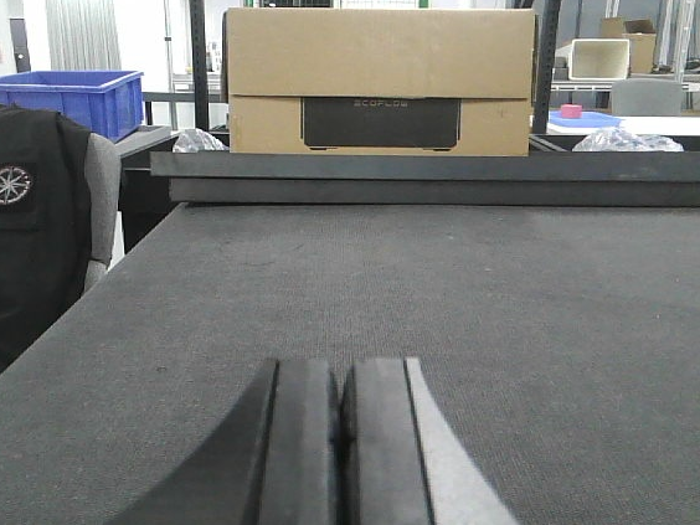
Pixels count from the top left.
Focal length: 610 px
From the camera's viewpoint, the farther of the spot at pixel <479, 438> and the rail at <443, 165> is the rail at <443, 165>.
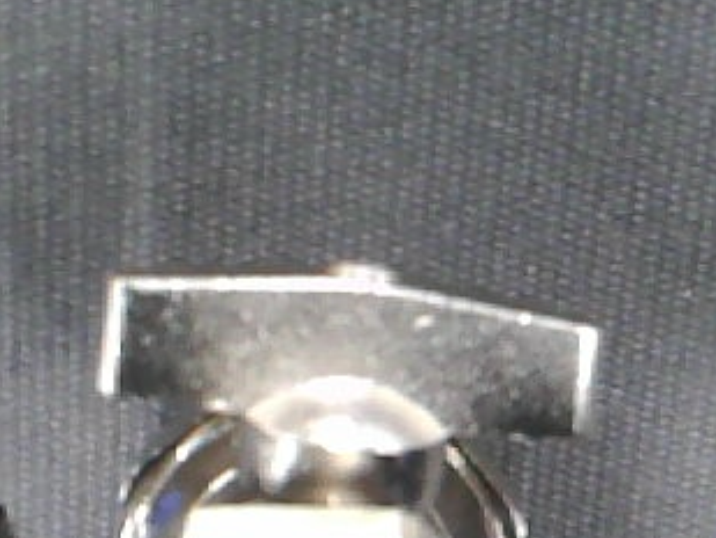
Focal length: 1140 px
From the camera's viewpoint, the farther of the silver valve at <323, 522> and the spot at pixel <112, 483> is the spot at pixel <112, 483>.
